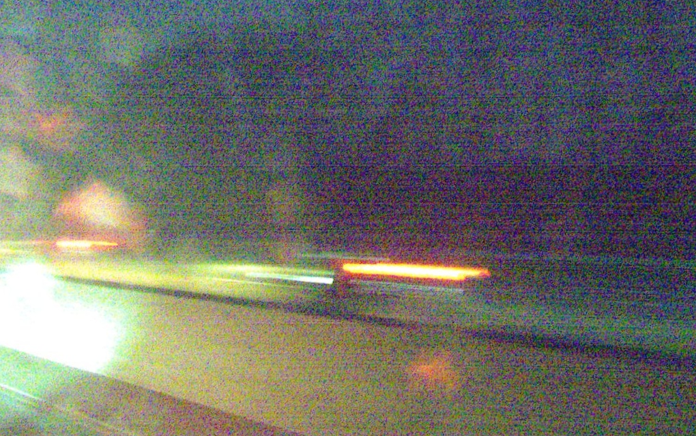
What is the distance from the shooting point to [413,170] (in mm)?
43221

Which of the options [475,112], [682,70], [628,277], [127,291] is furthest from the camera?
[475,112]

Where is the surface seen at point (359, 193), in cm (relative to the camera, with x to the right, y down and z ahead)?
(73, -163, 4665)

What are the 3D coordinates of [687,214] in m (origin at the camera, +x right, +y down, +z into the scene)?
(15.46, -0.16, 31.63)

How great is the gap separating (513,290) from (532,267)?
640 mm

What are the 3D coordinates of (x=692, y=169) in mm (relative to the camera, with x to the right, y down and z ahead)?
(16811, -2302, 33764)

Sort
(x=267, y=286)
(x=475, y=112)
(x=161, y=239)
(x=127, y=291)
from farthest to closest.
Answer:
(x=161, y=239) > (x=475, y=112) > (x=267, y=286) > (x=127, y=291)

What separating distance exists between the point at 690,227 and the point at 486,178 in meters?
12.0

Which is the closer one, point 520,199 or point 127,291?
point 127,291

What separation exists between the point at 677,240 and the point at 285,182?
1097 inches

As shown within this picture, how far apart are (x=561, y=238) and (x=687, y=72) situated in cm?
1214

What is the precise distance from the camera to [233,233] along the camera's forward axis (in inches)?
1930

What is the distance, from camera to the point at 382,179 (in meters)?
45.1

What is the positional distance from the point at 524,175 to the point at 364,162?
43.4ft

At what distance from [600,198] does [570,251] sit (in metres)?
4.37

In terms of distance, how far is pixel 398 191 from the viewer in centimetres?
4372

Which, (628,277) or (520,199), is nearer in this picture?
(628,277)

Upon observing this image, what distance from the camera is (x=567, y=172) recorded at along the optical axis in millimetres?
38683

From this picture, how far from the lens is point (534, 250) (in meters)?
33.7

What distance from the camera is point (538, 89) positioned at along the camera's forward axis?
41635 millimetres

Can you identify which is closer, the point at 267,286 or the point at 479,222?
the point at 267,286

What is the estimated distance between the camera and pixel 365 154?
160 ft

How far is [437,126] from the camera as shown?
151 feet
